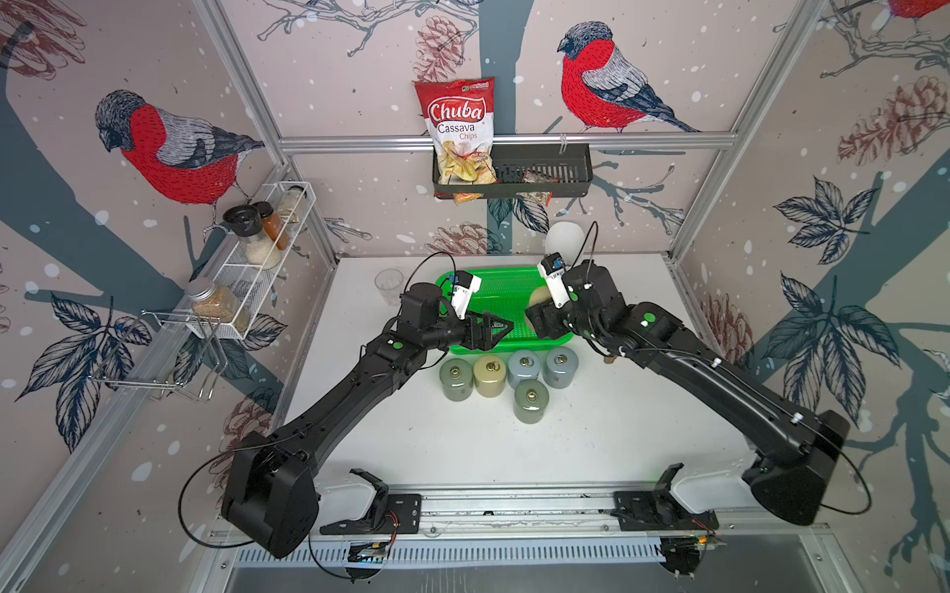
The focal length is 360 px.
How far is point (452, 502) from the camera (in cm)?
76.2
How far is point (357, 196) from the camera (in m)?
1.107
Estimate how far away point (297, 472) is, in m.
0.395
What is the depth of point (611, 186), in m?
1.102
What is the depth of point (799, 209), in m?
0.776
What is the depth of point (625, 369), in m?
0.965
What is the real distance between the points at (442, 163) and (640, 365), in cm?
65.1
